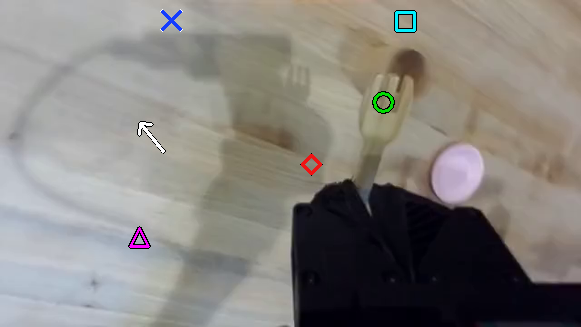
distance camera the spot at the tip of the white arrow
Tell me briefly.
It's roughly 12.7 inches from the lens.
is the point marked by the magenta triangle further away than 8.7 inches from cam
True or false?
true
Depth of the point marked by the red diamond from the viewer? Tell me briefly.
Maybe 15.1 inches.
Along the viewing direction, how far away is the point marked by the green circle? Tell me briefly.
Looks like 7.3 inches.
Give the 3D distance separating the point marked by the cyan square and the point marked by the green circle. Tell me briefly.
Around 9.4 inches, point to point.
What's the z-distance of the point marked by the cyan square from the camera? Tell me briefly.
It's about 14.7 inches away.
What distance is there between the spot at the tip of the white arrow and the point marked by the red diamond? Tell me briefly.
I'd say 7.3 inches.
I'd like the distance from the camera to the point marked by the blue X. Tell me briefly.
The depth is 12.2 inches.
